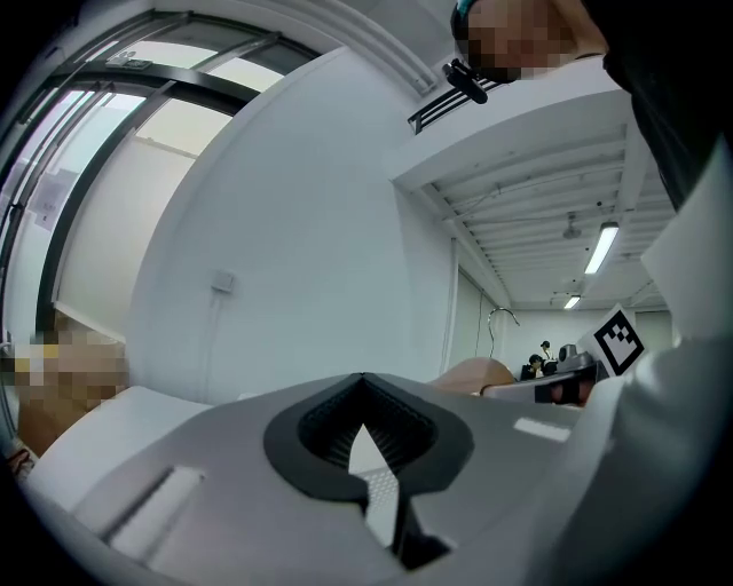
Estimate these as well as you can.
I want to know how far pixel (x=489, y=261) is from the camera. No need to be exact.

279 cm

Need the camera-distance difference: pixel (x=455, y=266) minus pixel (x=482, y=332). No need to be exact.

-144 cm

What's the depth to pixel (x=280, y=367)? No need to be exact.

75 cm

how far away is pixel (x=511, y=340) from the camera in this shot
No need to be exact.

422 cm

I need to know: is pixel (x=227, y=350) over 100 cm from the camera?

No

